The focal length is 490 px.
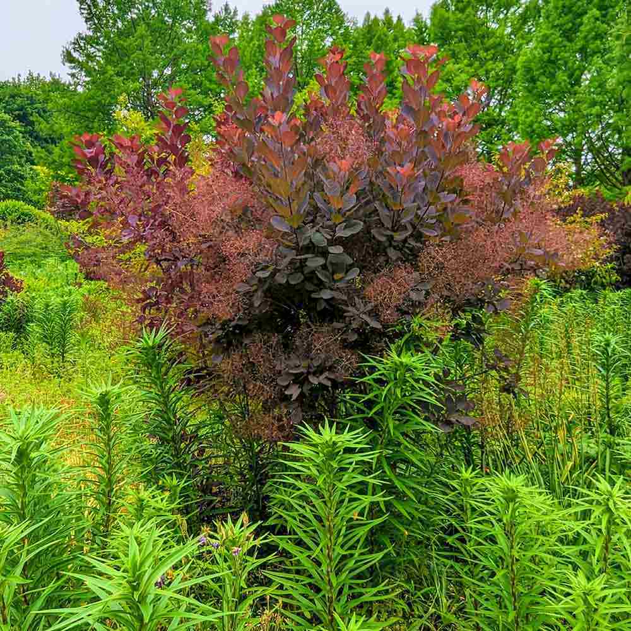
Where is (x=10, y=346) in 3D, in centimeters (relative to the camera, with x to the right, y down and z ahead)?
(-445, 46, 721)

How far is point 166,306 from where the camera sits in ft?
9.32

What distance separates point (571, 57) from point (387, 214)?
649 inches

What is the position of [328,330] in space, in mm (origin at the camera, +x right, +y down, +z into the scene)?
(59, 70, 2252)

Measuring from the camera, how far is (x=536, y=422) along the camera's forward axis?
325 centimetres

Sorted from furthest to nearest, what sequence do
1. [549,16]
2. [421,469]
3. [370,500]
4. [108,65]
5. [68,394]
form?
[108,65]
[549,16]
[68,394]
[421,469]
[370,500]

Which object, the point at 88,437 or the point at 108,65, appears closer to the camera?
the point at 88,437

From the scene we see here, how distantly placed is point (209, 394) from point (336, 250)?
1.07 meters

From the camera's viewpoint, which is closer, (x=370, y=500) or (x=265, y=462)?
(x=370, y=500)

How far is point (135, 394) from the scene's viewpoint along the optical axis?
218 centimetres

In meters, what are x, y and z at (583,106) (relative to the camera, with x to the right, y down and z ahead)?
(7.93, -6.17, 14.59)

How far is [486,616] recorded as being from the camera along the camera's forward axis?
1757 millimetres

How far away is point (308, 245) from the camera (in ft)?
7.38

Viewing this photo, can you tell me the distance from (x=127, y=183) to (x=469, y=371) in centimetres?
248

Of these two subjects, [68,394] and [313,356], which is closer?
[313,356]

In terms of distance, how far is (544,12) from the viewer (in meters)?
15.6

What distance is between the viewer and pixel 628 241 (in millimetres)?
9125

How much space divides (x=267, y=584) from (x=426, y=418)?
40.2 inches

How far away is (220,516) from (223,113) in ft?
7.88

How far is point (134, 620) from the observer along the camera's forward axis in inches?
37.5

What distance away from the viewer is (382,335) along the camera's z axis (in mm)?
2410

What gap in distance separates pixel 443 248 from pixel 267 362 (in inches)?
38.5

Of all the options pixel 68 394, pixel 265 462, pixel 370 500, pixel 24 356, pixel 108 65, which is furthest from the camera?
pixel 108 65
